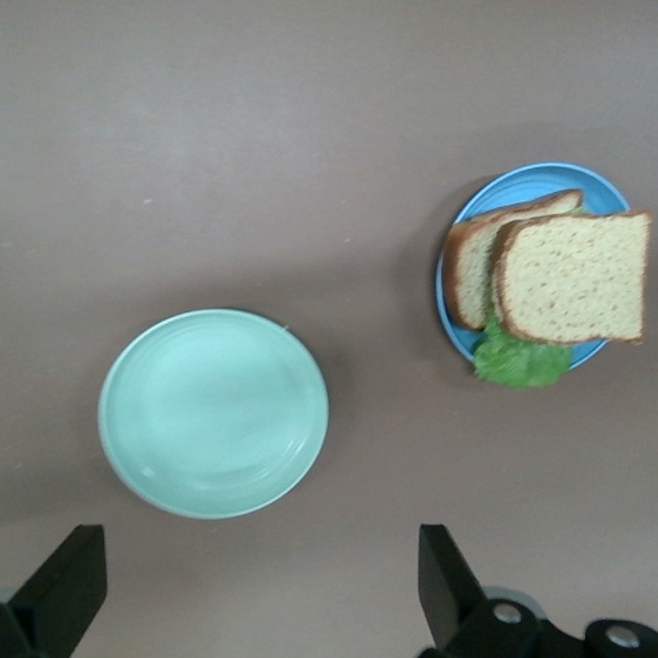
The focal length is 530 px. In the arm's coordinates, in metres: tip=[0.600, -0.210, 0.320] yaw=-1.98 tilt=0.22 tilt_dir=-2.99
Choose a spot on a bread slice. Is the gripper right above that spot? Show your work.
Bread slice: pixel (569, 280)
Where the gripper would land: (243, 313)
Gap right in the image ≈ 0.269 m
Gap up in the image ≈ 0.026 m
Image right, in the arm's axes = (cos(yaw), sin(yaw)) = (cos(-1.98), sin(-1.98)) = (-0.398, -0.917)
Image up, in the arm's axes = (-sin(yaw), cos(yaw)) = (0.917, -0.398)
Move = gap right × image right + gap up × image up = 0.269 × (-0.398, -0.917) + 0.026 × (0.917, -0.398) = (-0.083, -0.257) m
New position = tip + move = (0.600, -0.210) + (-0.083, -0.257) = (0.517, -0.467) m
Distance to move = √((-0.083)² + (-0.257)²) = 0.270 m
Lined up (within 0.02 m)? 0.270 ≥ 0.02, so no
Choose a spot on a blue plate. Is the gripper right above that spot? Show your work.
Blue plate: pixel (542, 178)
Where the gripper would land: (243, 313)
Gap right in the image ≈ 0.273 m
Gap up in the image ≈ 0.107 m
Image right, in the arm's axes = (cos(yaw), sin(yaw)) = (cos(-1.98), sin(-1.98)) = (-0.398, -0.917)
Image up, in the arm's axes = (-sin(yaw), cos(yaw)) = (0.917, -0.398)
Move = gap right × image right + gap up × image up = 0.273 × (-0.398, -0.917) + 0.107 × (0.917, -0.398) = (-0.011, -0.293) m
New position = tip + move = (0.600, -0.210) + (-0.011, -0.293) = (0.589, -0.503) m
Distance to move = √((-0.011)² + (-0.293)²) = 0.293 m
Lined up (within 0.02 m)? 0.293 ≥ 0.02, so no
